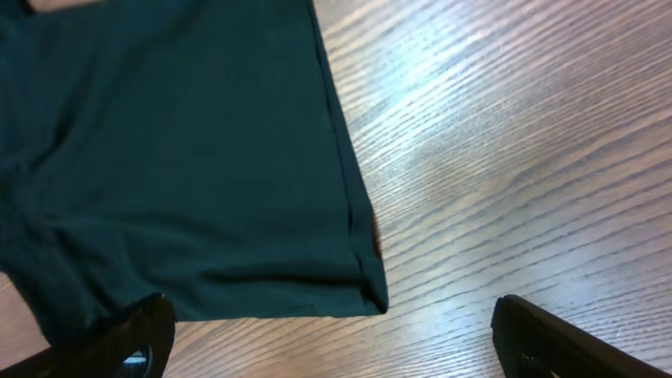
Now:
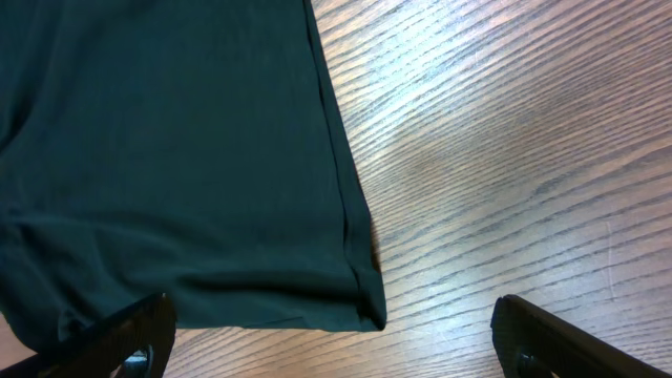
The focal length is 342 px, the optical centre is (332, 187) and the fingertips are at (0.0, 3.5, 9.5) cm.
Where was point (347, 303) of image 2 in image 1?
[352, 287]
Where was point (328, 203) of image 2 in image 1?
[333, 197]
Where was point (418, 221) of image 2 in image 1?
[414, 211]
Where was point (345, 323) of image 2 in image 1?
[351, 307]
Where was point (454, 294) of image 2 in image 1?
[447, 278]
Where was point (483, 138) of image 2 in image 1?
[467, 135]
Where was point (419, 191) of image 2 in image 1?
[414, 184]
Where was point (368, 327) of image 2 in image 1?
[371, 309]
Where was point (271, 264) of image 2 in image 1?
[283, 255]
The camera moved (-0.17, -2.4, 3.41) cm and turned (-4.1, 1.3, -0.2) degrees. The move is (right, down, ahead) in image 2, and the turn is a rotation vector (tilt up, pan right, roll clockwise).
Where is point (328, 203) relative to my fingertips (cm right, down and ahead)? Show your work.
Same point in image 1: (333, 197)
Lens distortion: small
Corrected for the turn = (333, 197) rotated by (4.1, -1.3, 0.2) degrees = (325, 173)
Parallax in y = 173 − 203 = -30 px
Pixels from centre = 173 − 187 = -14 px
Depth = (focal length × move down − pixels from centre × move ahead) / parallax = (342 × (-2.4) − (-14) × 3.41) / (-30) = (-820.8 − (-47.74)) / (-30) = -773.06 / (-30) = 25.8 cm
Right of the camera = (x − centre x) × depth / focal length = (328 − 332) × 25.8 / 342 = -0.3 cm
Down from the camera = (y − centre y) × depth / focal length = (203 − 187) × 25.8 / 342 = 1.2 cm
Offset = (right, down, depth) − fingertips = (-0.3, 1.2, 25.8) − (0.0, 3.5, 9.5) = (-0.3, -2.3, 16.3) cm
Between the fingers? no
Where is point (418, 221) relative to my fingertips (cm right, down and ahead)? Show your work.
Same point in image 1: (414, 211)
Lens distortion: small
Corrected for the turn = (414, 211) rotated by (4.1, -1.3, 0.2) degrees = (406, 187)
Parallax in y = 187 − 221 = -34 px
Pixels from centre = 187 − 187 = 0 px
Depth = (focal length × move down − pixels from centre × move ahead) / parallax = (342 × (-2.4) − 0 × 3.41) / (-34) = (-820.8 − 0) / (-34) = -820.8 / (-34) = 24.1 cm
Right of the camera = (x − centre x) × depth / focal length = (418 − 332) × 24.1 / 342 = 6.1 cm
Down from the camera = (y − centre y) × depth / focal length = (221 − 187) × 24.1 / 342 = 2.4 cm
Offset = (right, down, depth) − fingertips = (6.1, 2.4, 24.1) − (0.0, 3.5, 9.5) = (6.1, -1.1, 14.6) cm
Between the fingers? no
